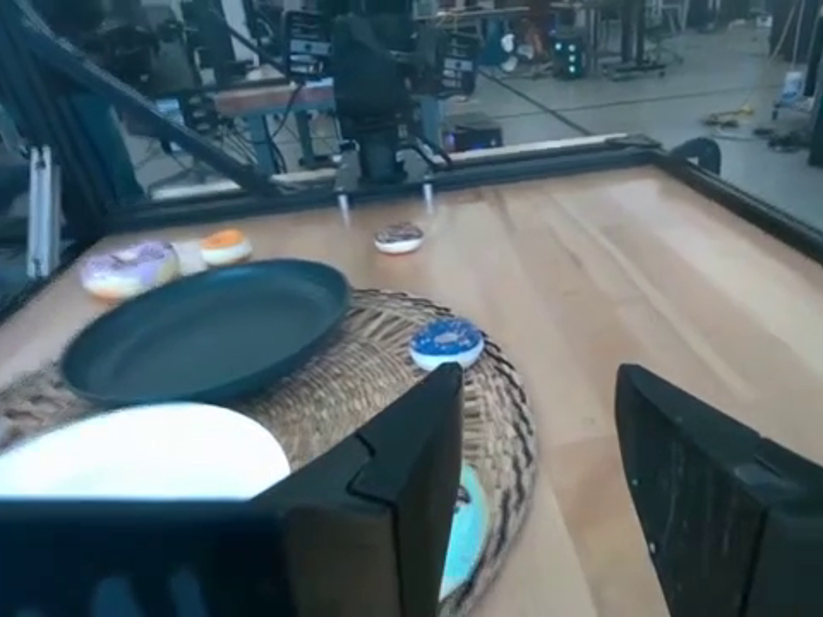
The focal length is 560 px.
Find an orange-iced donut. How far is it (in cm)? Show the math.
Pixel: (223, 247)
Opposite edges: (201, 247), (251, 247)
Span in pixels = 251 - 201 = 50 px
Physical span ~ 5.0 cm
Depth = focal length * physical span / span in pixels = 560 * 5.0 / 50 = 56.0 cm
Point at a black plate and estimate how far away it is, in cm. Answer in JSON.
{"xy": [196, 343], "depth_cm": 41.1}
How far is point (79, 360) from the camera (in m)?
0.379
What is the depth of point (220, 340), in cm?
41.1
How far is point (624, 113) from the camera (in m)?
3.537
